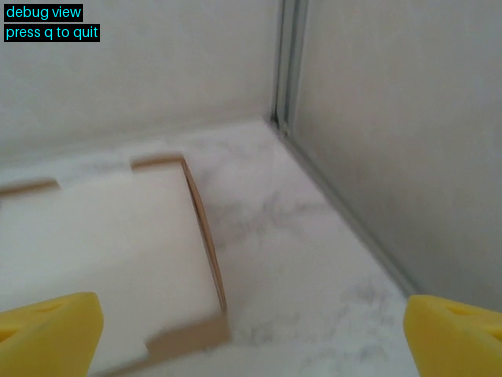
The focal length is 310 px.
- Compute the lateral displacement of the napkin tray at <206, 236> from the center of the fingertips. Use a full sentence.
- Measured left/right from the fingertips, the napkin tray at <206, 236> sits 0.046 m to the left.
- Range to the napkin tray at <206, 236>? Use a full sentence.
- Measured from the camera, the napkin tray at <206, 236> is 0.299 m away.
